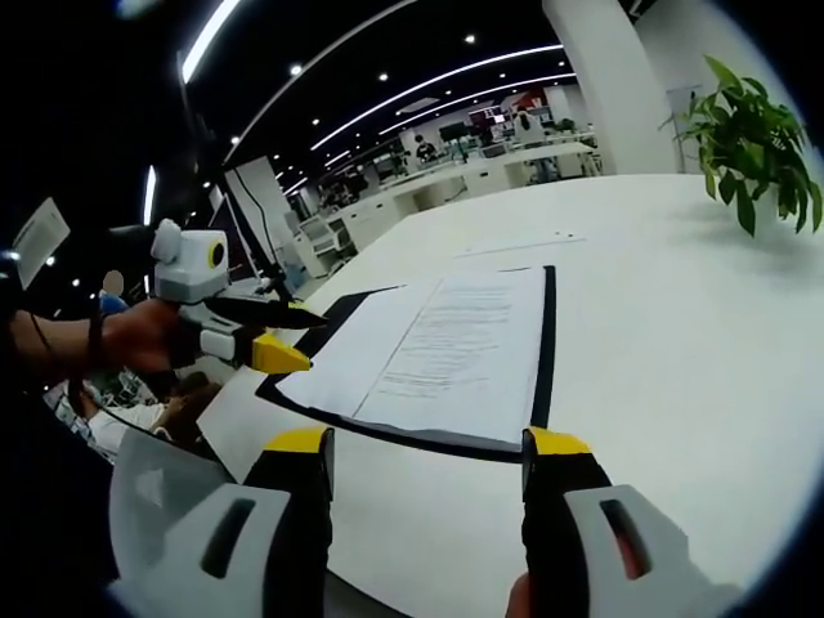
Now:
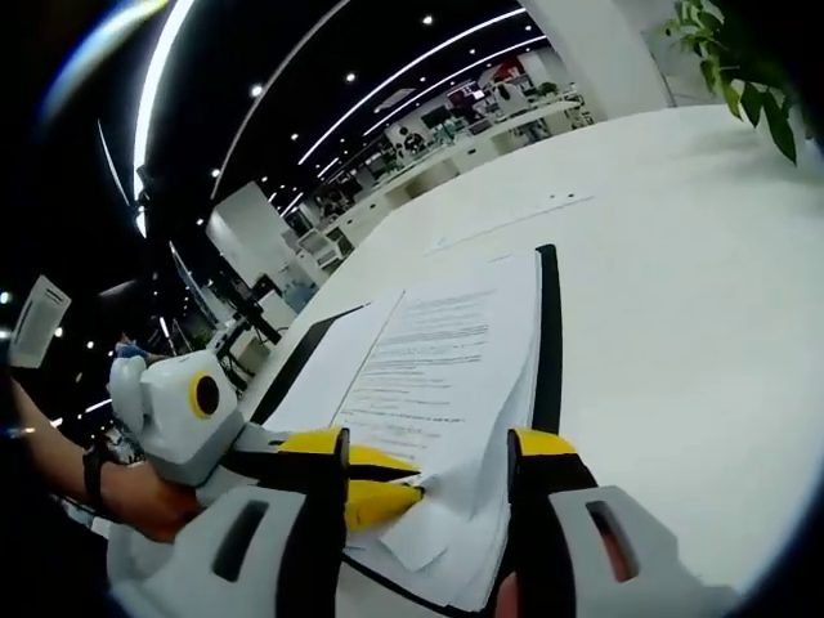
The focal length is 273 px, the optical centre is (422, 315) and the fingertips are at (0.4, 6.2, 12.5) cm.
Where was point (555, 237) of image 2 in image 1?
[556, 262]
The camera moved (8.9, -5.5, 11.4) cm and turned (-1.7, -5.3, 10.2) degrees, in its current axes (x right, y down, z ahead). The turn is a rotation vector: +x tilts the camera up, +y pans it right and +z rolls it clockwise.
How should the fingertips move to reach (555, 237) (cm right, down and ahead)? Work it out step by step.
In image 1: (556, 262)
Lens distortion: too large to triangulate
Depth by eye ≈ 27.1 cm
Right of the camera ≈ 14.9 cm
Down from the camera ≈ -8.7 cm
Offset = (right, down, depth) - fingertips = (14.9, -8.7, 27.1) - (0.4, 6.2, 12.5) = (14.5, -14.9, 14.6) cm
Between the fingers? no
